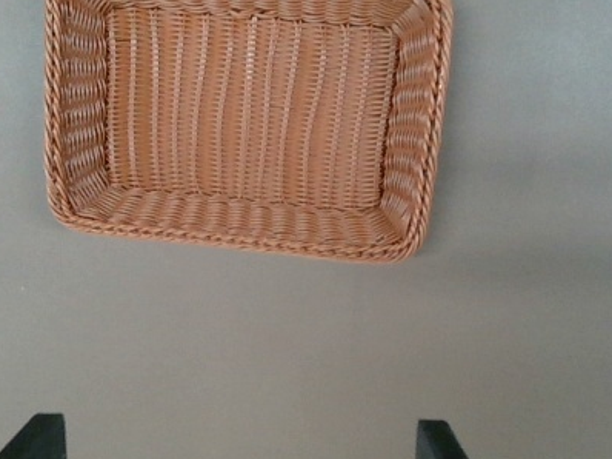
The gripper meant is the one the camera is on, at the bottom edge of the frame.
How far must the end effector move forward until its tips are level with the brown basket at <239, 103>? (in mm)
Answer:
420 mm
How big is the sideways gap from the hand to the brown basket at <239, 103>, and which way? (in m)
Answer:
0.030 m to the left
